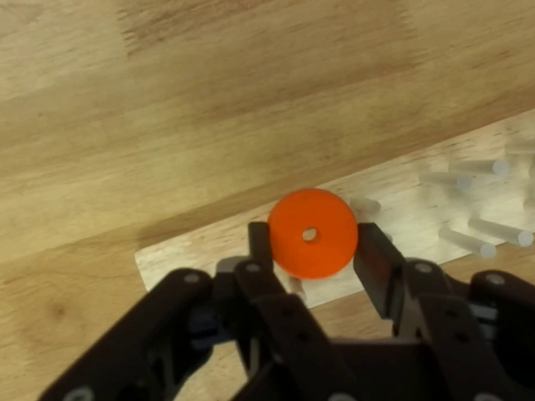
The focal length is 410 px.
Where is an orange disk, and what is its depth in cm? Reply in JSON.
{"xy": [325, 236], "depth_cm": 15.7}
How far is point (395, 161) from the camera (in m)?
0.20
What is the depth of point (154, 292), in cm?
11.2
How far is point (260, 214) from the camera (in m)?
0.20
